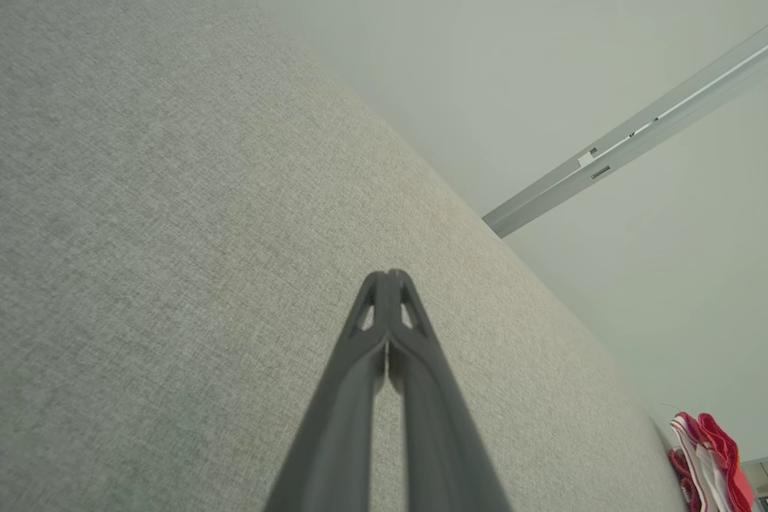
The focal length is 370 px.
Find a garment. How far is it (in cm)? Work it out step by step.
Pixel: (713, 483)
Edge pixels: (686, 495), (742, 473)
Apparent size = √((742 − 686)² + (495 − 473)²) = 60 px
Physical size ≈ 7.2 cm
Distance from the camera = focal length × physical size ÷ apparent size = 370 × 7.2 ÷ 60 = 44.4 cm
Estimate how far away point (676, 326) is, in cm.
89.4
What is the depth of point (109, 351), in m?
0.13
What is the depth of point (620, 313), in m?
0.90
